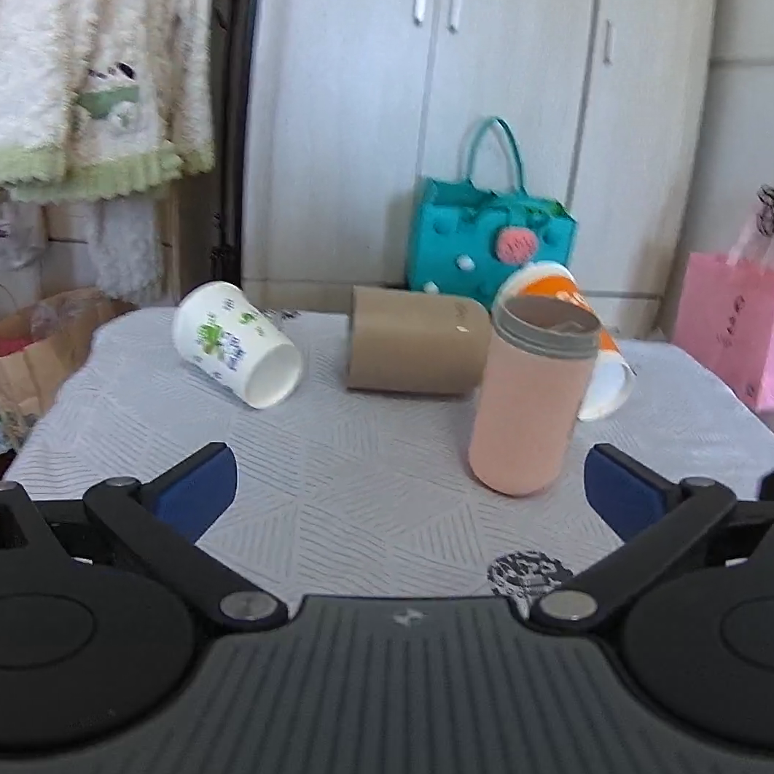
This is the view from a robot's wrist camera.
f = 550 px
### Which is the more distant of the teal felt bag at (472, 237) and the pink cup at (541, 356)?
The teal felt bag

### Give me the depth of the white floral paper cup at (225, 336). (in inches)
Approximately 14.1 inches

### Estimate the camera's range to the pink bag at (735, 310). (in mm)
Approximately 965 millimeters

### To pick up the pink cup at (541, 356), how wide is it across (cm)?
Approximately 5.8 centimeters

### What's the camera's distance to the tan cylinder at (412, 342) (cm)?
Approximately 38.2 centimeters

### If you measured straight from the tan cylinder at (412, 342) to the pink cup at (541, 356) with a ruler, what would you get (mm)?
Approximately 125 millimeters

